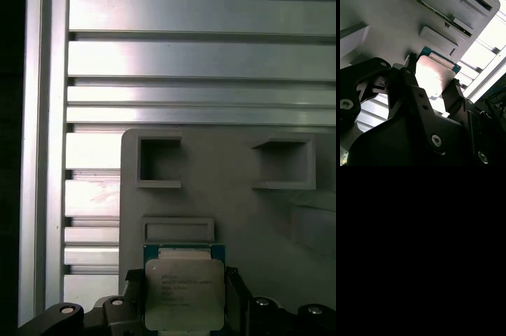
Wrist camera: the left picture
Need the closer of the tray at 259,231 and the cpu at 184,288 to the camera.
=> The cpu, I think.
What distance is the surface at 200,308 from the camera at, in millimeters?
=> The camera is 145 mm from the surface at 200,308.
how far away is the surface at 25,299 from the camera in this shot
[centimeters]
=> Roughly 22.8 cm.
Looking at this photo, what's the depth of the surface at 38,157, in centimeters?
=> Depth: 23.4 cm.
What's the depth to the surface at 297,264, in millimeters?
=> About 227 mm.
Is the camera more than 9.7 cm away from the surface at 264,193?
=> yep
